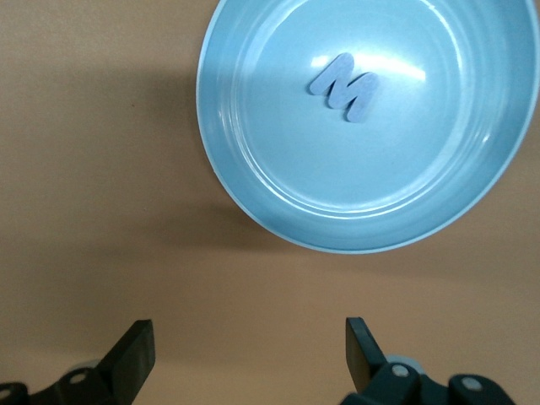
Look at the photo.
If I'm the end effector, what's the offset to the blue plate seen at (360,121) from my fingertips? Measure in cm.
7.0 cm right, then 10.7 cm up, then 6.4 cm forward
